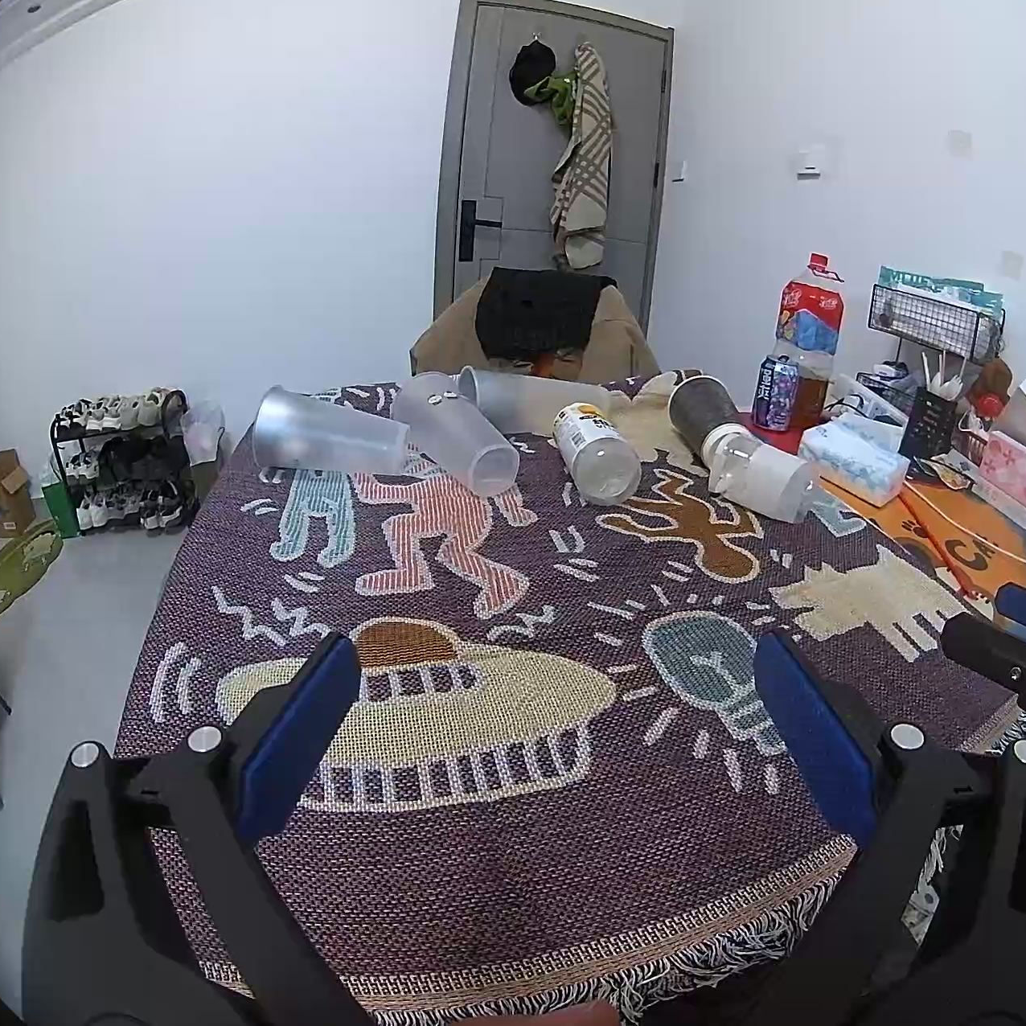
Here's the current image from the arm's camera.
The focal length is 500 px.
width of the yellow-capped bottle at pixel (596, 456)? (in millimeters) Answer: That'd be about 61 millimeters.
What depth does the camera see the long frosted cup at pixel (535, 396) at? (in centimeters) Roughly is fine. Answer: The camera is 59 centimeters from the long frosted cup at pixel (535, 396).
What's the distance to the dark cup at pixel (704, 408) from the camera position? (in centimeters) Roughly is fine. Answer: Looks like 56 centimeters.
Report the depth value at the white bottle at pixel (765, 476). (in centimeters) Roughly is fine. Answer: It's roughly 45 centimeters from the lens.
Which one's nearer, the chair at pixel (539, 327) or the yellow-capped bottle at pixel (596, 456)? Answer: The nearer one is the yellow-capped bottle.
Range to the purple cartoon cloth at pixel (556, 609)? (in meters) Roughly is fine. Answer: Its depth is about 0.33 meters.
